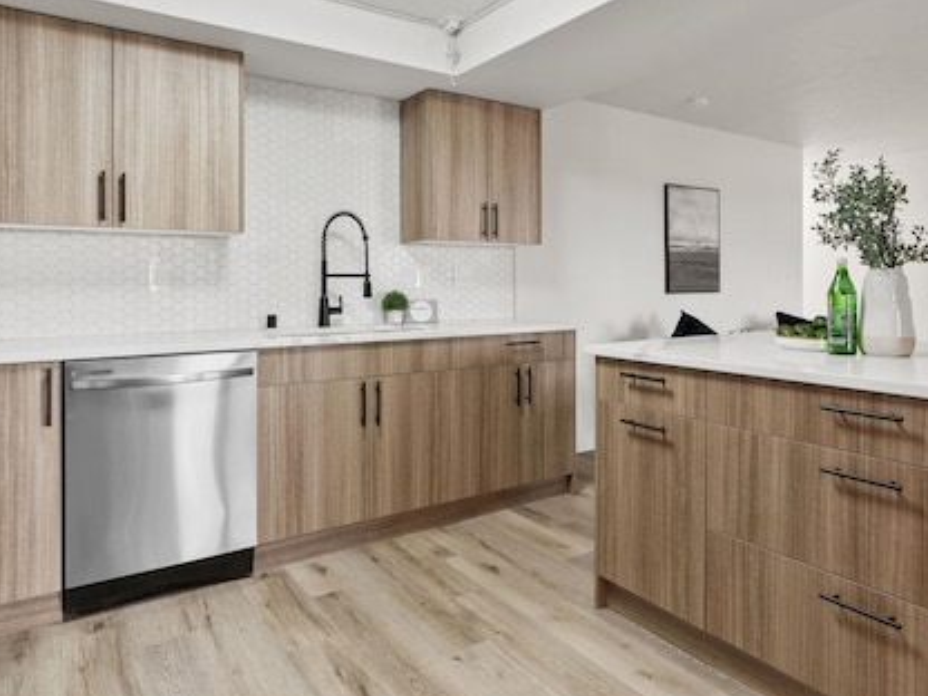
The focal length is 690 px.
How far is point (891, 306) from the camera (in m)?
2.090
